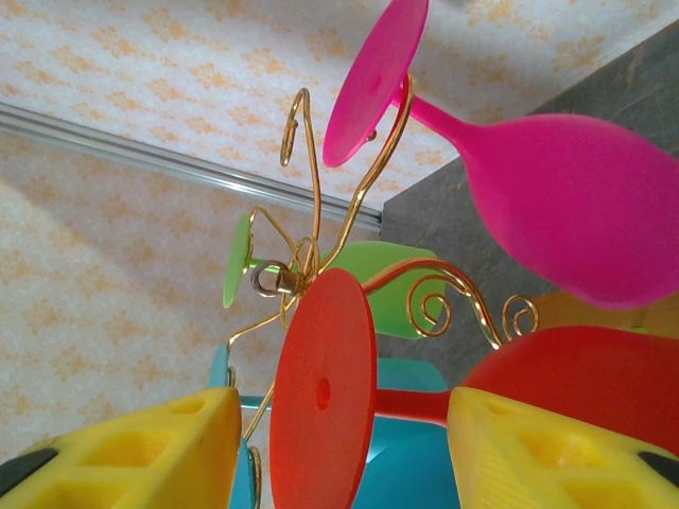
What distance is the point at x=71, y=87 from the camera at? Use mm.
645mm
What's the range from the camera to the point at x=172, y=66? Use mm.
568mm
From this vantage point, how far off is the point at x=542, y=206? Use mm.
180mm
Need depth of the point at x=481, y=20 from the camera. Use mm.
433mm
